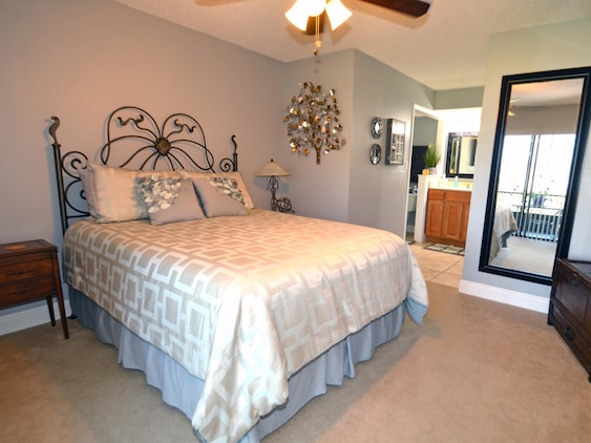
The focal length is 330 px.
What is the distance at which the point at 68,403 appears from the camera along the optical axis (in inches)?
71.0

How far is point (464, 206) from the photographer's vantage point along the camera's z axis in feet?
16.7

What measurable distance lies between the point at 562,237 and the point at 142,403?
3395 millimetres

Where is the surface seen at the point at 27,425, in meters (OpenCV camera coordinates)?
(-1.28, 0.98, 1.66)

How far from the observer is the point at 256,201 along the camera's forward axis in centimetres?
416

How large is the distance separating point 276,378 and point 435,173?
5451 mm

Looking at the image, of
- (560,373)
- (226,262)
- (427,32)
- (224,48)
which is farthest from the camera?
(224,48)

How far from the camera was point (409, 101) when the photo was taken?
4.68 metres

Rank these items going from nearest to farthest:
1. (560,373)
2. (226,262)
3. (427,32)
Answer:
(226,262)
(560,373)
(427,32)

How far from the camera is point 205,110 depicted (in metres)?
3.50

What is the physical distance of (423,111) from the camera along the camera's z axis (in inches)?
203

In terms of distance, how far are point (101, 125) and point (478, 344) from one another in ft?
11.2

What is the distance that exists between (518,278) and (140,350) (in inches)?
127

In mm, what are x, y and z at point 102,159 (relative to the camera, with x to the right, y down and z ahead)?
(-1610, -522, 2870)

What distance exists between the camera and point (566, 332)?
93.6 inches

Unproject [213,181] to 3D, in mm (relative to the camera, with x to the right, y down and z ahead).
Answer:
(-739, -367, 3069)

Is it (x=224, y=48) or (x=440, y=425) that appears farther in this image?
(x=224, y=48)

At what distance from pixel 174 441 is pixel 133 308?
693 millimetres

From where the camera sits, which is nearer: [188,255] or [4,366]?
[188,255]

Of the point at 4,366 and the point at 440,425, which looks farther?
the point at 4,366

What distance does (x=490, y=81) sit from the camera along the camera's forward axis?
304cm

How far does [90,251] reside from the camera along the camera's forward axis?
2.27m

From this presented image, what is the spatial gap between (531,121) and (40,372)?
4159 millimetres
